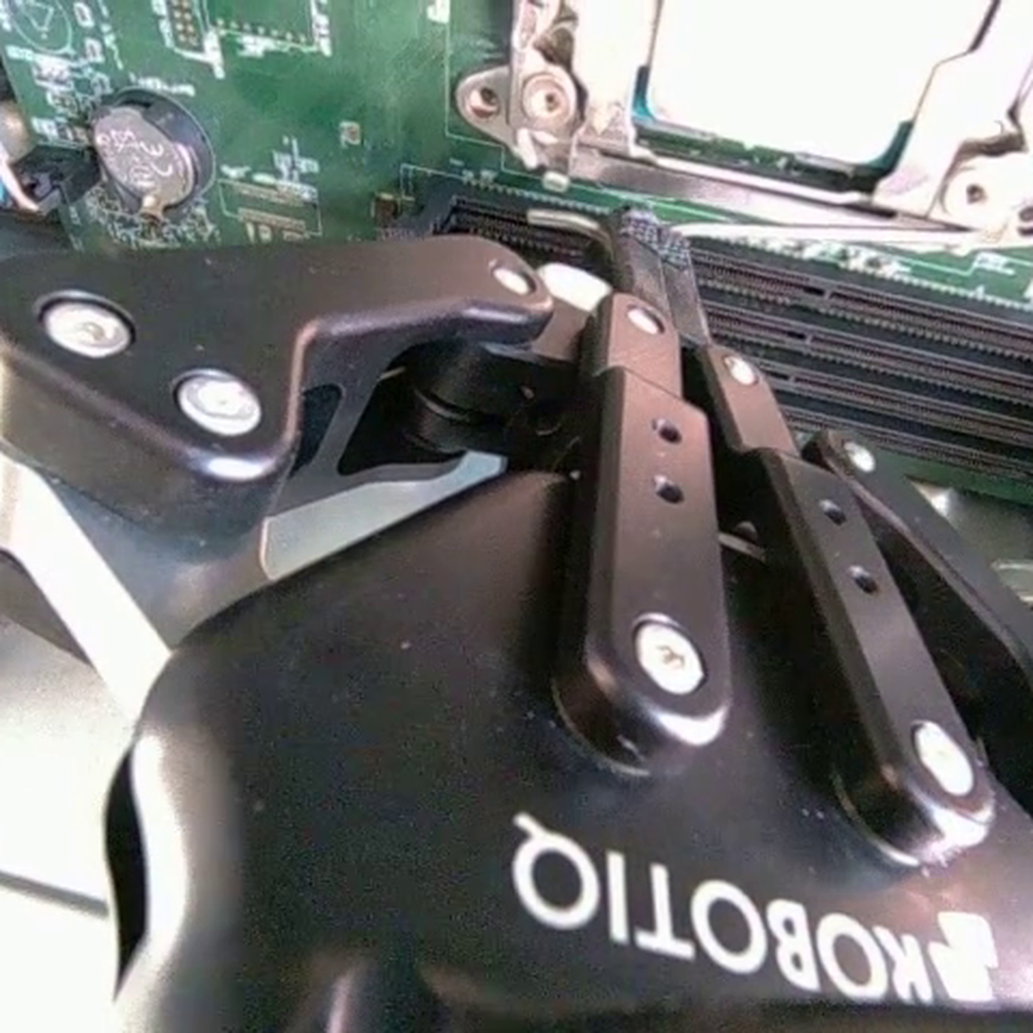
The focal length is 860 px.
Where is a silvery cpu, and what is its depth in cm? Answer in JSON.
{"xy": [812, 59], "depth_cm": 12.2}
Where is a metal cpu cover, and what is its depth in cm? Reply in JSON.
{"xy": [567, 97], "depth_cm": 13.7}
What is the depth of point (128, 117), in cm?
15.9
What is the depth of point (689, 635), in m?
0.065
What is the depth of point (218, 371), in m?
0.070
